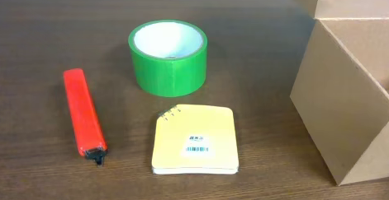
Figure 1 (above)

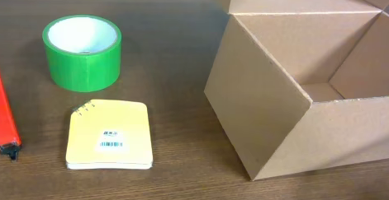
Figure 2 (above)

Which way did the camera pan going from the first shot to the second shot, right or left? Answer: right
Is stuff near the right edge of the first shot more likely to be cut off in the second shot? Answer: no
